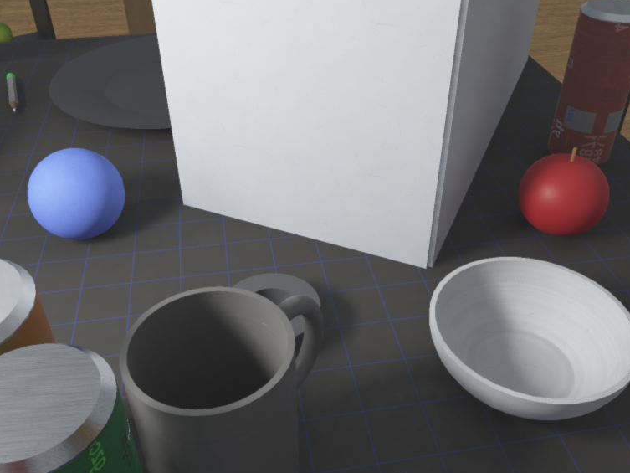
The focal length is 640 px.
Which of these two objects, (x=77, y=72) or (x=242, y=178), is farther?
(x=77, y=72)

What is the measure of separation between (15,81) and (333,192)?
44.9 cm

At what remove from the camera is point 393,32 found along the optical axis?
36.4 cm

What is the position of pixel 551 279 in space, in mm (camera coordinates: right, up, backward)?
(146, -26, -393)

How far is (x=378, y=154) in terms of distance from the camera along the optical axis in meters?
0.415

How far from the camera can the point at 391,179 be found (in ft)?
1.382

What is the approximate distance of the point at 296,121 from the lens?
427mm

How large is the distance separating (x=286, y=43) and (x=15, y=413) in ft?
0.913

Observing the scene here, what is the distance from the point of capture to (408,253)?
0.450m

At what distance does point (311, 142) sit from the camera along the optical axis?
431mm

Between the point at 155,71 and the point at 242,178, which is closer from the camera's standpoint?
the point at 242,178

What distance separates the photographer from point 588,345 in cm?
37.4

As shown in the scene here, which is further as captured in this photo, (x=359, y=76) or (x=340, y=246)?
(x=340, y=246)

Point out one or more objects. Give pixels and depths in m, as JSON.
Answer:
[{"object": "pencil", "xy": [12, 91], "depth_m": 0.673}, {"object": "bowl", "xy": [534, 337], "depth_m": 0.392}, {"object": "mug", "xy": [216, 370], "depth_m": 0.330}, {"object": "can", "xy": [598, 76], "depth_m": 0.506}]

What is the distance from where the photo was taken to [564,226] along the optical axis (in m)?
0.454

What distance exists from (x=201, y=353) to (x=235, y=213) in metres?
0.195

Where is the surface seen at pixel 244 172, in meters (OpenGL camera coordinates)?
(-0.052, 0.047, -0.471)

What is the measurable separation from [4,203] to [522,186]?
1.340 feet
